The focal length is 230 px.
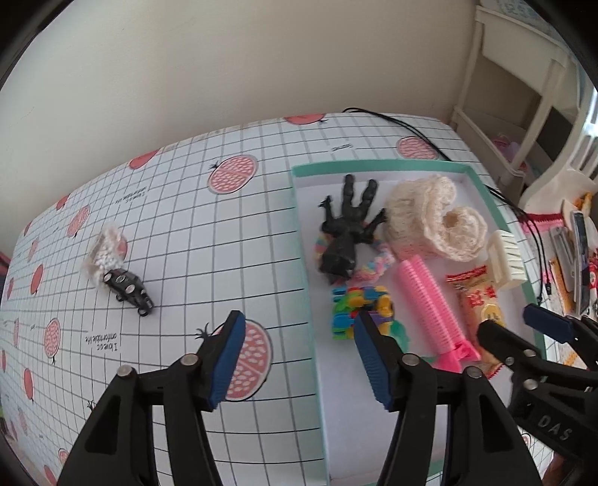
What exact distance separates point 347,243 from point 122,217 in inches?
11.99

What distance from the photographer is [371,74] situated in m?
0.311

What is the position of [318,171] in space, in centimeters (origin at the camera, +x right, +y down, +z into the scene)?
(2.1, -8.9, 22.5)

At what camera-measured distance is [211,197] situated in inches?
9.88

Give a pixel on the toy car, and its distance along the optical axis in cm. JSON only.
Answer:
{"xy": [129, 289], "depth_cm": 16.6}

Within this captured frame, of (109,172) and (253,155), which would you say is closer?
(253,155)

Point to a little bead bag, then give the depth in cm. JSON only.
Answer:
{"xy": [104, 254], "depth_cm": 18.9}

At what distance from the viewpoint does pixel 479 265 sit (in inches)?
7.23

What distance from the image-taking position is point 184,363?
6.8 cm

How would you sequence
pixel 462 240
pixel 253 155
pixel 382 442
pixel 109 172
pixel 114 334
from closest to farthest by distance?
pixel 382 442, pixel 462 240, pixel 114 334, pixel 253 155, pixel 109 172

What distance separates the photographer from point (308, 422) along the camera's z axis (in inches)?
5.63

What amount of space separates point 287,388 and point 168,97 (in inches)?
19.02

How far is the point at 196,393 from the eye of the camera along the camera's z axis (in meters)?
0.060

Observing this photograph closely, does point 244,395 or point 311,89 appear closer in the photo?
point 244,395

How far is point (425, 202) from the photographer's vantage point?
0.511ft

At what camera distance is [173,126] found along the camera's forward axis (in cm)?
35.6

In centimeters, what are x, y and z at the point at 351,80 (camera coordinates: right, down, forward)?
(9.9, -32.7, 32.5)

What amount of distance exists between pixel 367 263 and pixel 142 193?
0.315 metres

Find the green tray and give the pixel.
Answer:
(304,262)

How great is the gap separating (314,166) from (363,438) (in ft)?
0.821
